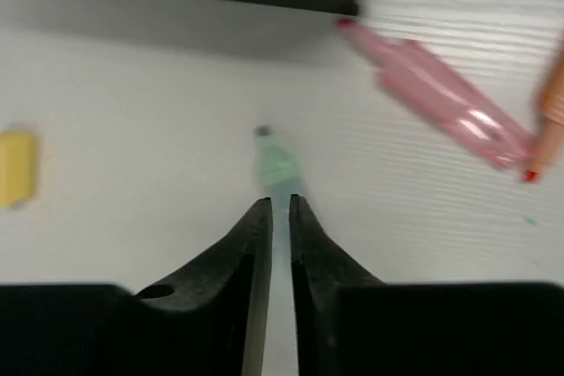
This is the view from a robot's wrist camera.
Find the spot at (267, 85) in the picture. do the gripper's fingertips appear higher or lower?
lower

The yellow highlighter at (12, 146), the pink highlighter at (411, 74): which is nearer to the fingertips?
pink highlighter

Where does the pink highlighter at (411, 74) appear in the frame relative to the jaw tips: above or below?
above

